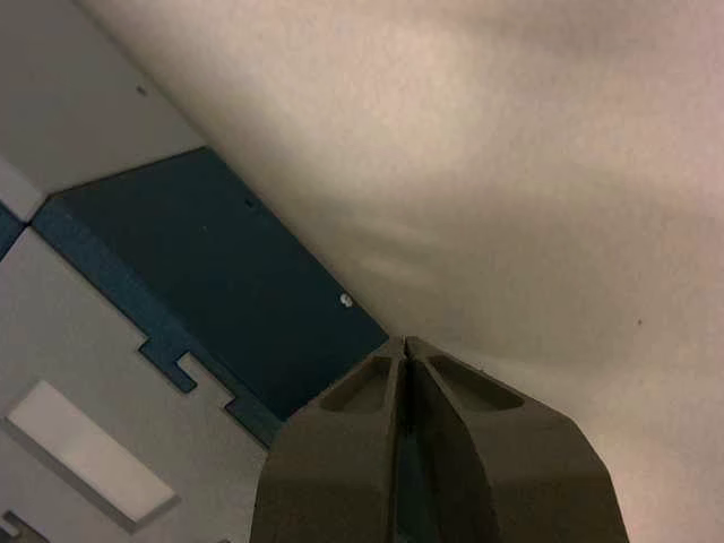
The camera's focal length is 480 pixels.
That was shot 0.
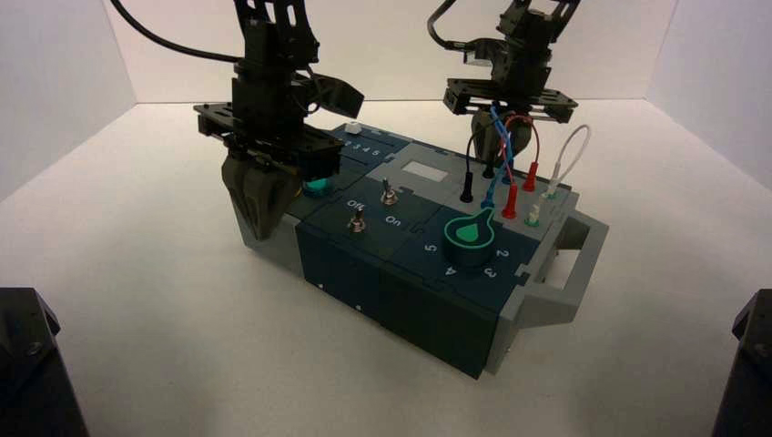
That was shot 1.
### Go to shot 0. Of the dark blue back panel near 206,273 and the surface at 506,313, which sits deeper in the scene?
surface at 506,313

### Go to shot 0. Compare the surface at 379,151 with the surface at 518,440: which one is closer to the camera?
surface at 518,440

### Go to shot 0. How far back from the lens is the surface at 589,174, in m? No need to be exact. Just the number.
0.11

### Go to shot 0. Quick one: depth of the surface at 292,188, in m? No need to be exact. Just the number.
0.13

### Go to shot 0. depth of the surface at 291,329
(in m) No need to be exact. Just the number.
0.11

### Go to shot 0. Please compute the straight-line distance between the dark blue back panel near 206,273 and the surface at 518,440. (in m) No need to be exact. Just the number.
0.07

